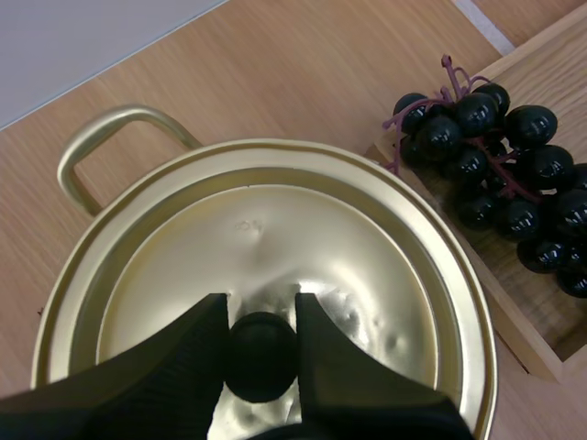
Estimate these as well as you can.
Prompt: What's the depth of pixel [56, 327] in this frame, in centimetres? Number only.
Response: 13.5

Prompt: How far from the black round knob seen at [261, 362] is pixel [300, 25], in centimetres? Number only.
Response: 22.3

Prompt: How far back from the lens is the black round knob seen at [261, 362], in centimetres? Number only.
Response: 11.2

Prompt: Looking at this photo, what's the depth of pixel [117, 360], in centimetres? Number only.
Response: 7.6

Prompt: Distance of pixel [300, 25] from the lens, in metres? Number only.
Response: 0.246

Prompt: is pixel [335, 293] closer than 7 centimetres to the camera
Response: nope

